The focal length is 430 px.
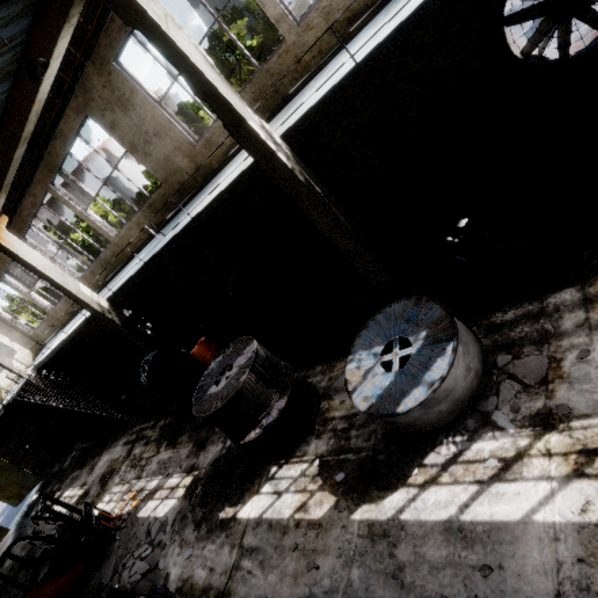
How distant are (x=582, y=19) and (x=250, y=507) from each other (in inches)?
432

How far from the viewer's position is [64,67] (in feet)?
38.6

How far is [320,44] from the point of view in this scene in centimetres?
992

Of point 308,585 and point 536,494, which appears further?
point 308,585

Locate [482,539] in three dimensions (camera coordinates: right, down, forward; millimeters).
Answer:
(2233, 2937, 5043)

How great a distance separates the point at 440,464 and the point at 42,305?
836 inches

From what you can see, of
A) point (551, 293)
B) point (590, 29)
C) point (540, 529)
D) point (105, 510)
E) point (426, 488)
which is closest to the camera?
point (540, 529)

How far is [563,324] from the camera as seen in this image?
637cm

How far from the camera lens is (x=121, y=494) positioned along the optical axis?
13.6 m

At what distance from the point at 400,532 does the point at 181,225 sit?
9078 mm

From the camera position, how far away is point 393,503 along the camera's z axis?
20.4 ft

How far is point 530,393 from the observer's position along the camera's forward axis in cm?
595

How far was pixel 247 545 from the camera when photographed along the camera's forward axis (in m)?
7.79

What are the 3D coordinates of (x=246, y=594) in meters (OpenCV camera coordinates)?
(-0.93, 5.18, 6.99)

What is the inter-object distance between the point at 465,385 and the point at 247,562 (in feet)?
16.7

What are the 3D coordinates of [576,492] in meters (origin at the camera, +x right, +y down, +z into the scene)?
(3.10, 2.18, 4.72)

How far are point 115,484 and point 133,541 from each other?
160 inches

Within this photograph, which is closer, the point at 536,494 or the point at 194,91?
the point at 536,494

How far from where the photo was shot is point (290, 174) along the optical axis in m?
8.66

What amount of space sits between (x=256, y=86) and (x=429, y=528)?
32.8ft

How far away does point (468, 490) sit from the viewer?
5592 millimetres

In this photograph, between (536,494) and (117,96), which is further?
(117,96)

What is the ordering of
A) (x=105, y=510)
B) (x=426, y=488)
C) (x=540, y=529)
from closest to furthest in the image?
(x=540, y=529)
(x=426, y=488)
(x=105, y=510)
